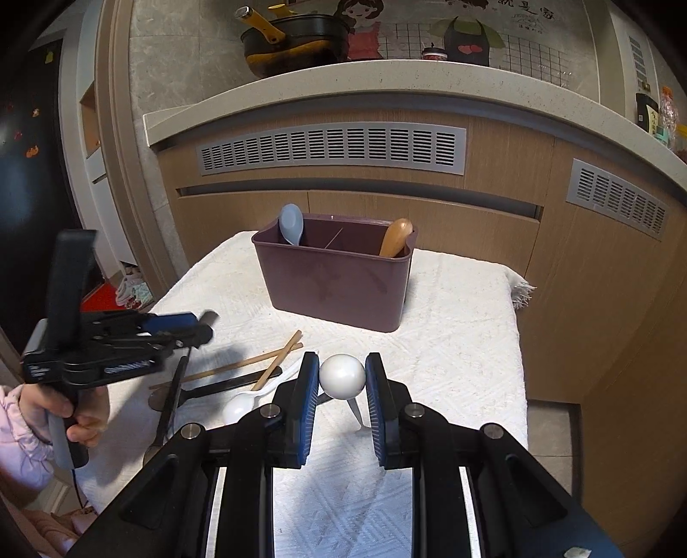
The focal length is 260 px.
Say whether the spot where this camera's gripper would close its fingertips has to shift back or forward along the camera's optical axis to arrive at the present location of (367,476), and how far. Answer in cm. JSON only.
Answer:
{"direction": "forward", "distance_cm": 5.2}

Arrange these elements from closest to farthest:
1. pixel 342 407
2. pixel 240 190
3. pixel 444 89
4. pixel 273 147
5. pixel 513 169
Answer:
pixel 342 407 → pixel 444 89 → pixel 513 169 → pixel 273 147 → pixel 240 190

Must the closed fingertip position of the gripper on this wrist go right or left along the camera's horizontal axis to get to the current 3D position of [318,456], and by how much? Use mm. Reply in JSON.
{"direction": "left", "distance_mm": 22}

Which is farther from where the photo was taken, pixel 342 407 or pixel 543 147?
pixel 543 147

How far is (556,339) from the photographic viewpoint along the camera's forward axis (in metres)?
0.454

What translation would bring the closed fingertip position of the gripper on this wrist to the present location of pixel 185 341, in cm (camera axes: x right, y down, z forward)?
(-13.1, 0.5, 6.0)

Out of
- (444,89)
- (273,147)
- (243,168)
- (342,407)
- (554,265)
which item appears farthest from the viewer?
(243,168)

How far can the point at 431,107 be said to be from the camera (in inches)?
12.63

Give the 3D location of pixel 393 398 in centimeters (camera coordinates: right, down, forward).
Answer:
(1.7, 3.6, 8.3)

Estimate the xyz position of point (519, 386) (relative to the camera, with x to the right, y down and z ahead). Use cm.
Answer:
(19.5, 10.5, 22.9)

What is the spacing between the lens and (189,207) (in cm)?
64.0

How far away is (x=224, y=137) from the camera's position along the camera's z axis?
1.560 feet

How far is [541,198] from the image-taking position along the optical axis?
0.327m

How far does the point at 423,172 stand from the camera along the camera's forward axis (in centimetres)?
39.3

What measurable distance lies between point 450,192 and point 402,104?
171mm

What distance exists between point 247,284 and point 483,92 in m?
0.476

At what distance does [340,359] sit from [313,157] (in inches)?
17.18

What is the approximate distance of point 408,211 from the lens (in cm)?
44.4

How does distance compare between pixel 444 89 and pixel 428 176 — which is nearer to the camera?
pixel 444 89

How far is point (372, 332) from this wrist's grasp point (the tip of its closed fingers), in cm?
19.2

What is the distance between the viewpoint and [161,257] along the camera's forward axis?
683mm

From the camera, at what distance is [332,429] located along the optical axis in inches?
8.69

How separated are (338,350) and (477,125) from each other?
1.275 feet

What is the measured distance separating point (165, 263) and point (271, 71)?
655mm

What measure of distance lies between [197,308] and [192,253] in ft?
1.620

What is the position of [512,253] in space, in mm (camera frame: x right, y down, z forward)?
(309, -69, 404)
